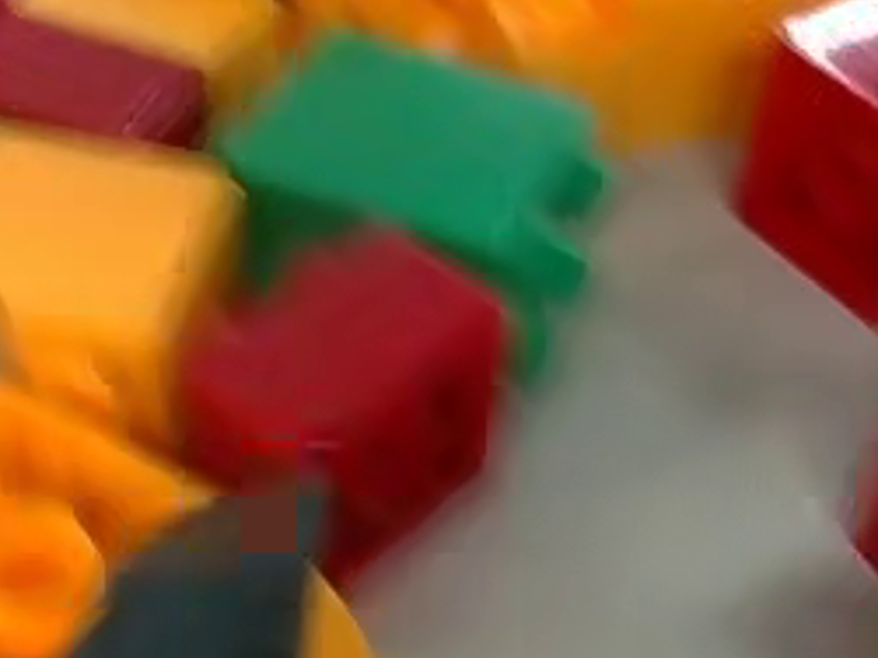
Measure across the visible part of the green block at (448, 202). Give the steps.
True size ≈ 4.7 cm
Opposite edges: (234, 126), (583, 251)
Size in the image = √((583 - 234)² + (251 - 126)²) = 371 px
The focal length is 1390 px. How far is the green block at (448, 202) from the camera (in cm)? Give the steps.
Distance = focal length × true size / size in the image = 1390 × 4.7 / 371 = 17.6 cm
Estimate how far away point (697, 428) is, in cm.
18.3
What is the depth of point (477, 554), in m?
0.167
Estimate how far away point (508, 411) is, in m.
0.184
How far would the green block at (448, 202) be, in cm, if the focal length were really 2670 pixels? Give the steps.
Distance = focal length × true size / size in the image = 2670 × 4.7 / 371 = 33.8 cm
